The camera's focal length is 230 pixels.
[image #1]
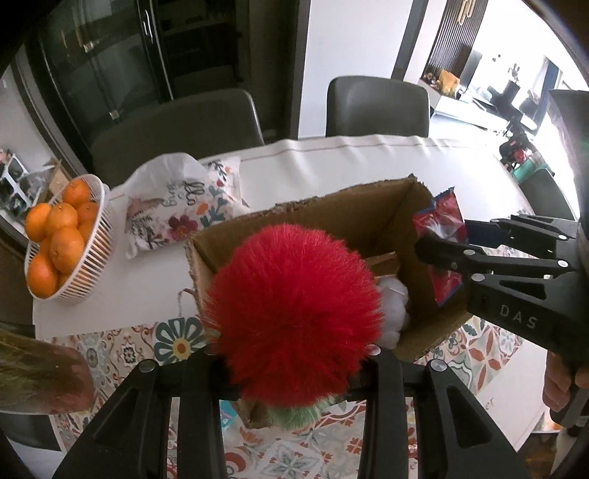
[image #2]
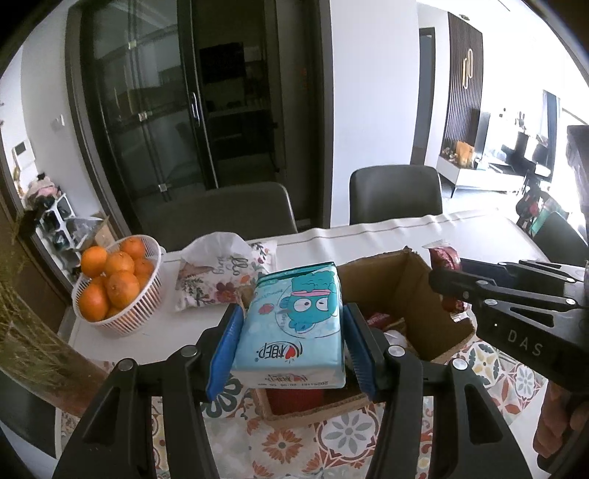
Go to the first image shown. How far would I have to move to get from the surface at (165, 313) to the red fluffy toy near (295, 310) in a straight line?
Estimated: 284 millimeters.
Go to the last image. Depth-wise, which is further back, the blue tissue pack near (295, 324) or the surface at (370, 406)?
The surface at (370, 406) sits farther back.
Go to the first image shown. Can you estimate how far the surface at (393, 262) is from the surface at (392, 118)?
449 millimeters
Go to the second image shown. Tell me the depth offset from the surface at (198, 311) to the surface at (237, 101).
About 1645 millimeters.
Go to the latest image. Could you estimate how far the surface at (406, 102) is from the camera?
Around 1063 millimeters.
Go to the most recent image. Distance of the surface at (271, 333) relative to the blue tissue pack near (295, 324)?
It's about 12 millimeters.
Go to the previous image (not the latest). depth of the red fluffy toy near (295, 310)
It's 69 millimeters away.
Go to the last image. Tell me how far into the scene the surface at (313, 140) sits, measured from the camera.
Close to 1393 millimeters.
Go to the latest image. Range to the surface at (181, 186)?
1327 millimeters, roughly.
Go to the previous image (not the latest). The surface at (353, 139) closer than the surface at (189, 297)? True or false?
false
